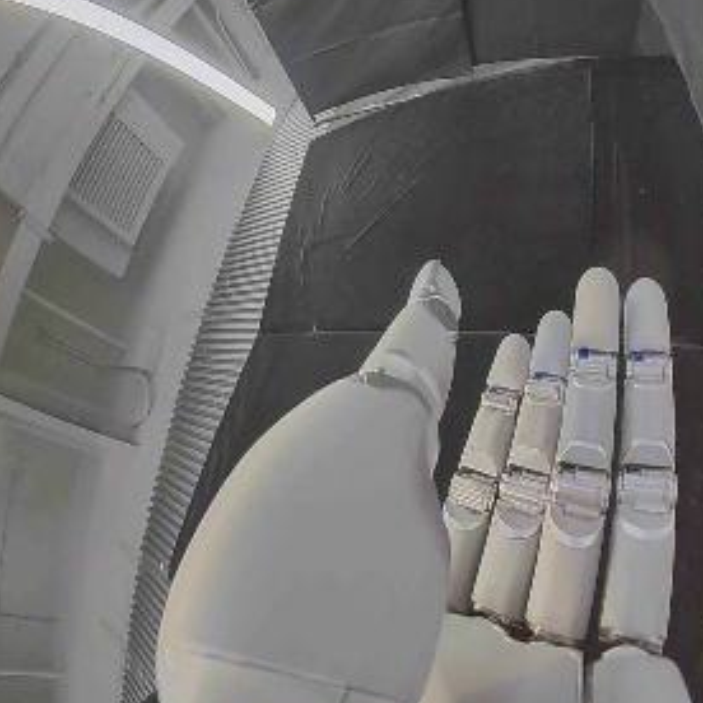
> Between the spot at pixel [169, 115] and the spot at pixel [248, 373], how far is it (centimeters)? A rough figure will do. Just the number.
171
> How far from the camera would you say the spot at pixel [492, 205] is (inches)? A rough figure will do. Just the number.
32
